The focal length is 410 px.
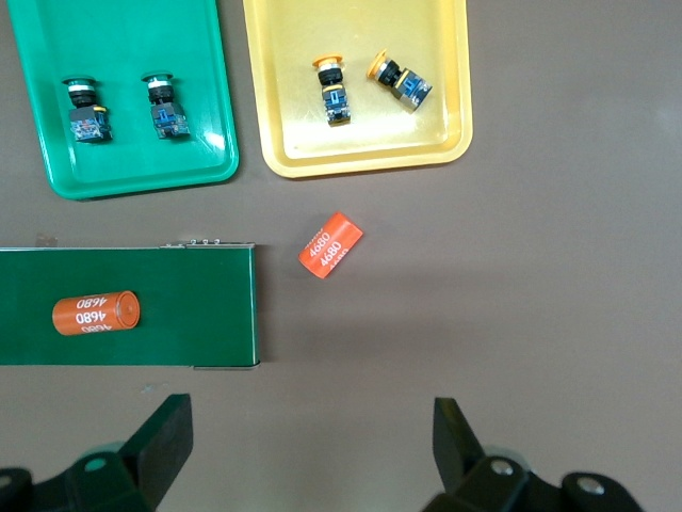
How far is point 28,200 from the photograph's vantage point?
0.560 m

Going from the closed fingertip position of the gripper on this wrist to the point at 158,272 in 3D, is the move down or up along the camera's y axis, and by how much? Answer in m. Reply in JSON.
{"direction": "up", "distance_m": 0.042}

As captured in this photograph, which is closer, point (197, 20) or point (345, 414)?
point (197, 20)

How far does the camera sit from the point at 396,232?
55.6cm

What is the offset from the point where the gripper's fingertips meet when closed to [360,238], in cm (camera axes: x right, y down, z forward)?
(3.4, -8.6, 39.5)

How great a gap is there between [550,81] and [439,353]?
0.387 metres

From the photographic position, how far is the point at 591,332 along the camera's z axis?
57.2cm

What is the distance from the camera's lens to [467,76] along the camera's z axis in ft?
1.645

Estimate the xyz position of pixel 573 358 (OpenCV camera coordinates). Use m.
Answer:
(0.325, 0.143, 0.579)

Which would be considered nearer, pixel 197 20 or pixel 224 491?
pixel 197 20

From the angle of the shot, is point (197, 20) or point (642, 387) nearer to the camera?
point (197, 20)

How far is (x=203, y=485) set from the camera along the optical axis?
0.621 m

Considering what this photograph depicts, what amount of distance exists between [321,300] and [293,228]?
106 millimetres

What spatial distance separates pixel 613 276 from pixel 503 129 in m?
0.253

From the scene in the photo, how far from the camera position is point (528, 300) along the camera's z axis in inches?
22.32

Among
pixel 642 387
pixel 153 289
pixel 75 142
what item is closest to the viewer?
pixel 153 289

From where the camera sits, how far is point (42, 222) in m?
0.565

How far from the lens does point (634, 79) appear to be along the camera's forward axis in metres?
0.520

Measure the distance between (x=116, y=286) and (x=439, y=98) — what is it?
0.470 m

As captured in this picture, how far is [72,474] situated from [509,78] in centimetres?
57.9

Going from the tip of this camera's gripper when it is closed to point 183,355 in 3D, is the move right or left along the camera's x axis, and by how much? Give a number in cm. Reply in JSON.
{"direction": "left", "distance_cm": 19.0}

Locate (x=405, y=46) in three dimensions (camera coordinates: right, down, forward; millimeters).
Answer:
(78, -267, 519)

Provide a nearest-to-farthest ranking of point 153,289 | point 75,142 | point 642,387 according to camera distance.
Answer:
point 153,289 → point 75,142 → point 642,387

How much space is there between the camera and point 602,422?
23.33 inches

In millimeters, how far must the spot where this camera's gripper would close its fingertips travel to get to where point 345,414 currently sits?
466

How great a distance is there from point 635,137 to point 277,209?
478mm

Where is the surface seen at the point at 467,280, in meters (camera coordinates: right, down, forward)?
(0.169, 0.030, 0.564)
